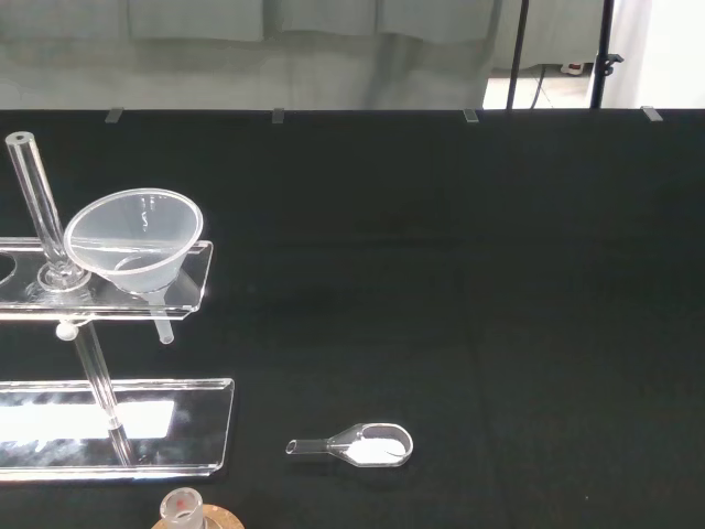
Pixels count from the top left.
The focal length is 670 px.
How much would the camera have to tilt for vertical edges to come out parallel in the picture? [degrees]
40
